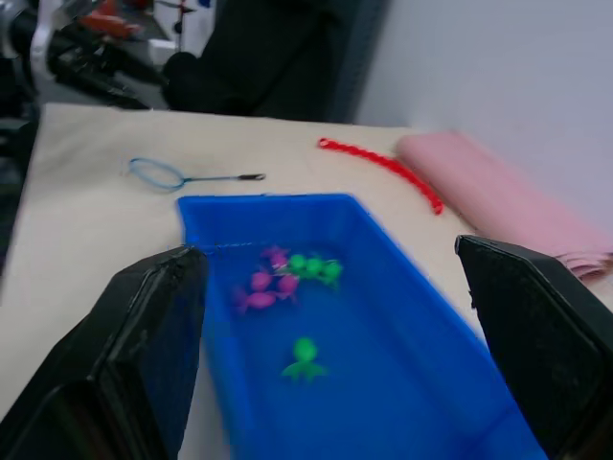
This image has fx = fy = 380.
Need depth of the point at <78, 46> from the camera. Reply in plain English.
The camera is 37.8 centimetres from the point at <78, 46>.
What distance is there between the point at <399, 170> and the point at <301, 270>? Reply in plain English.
Roughly 41.8 centimetres in a straight line.
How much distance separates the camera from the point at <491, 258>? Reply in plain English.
I'd estimate 8.4 centimetres.
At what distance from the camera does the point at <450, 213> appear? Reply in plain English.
Somewhere near 64.4 centimetres.
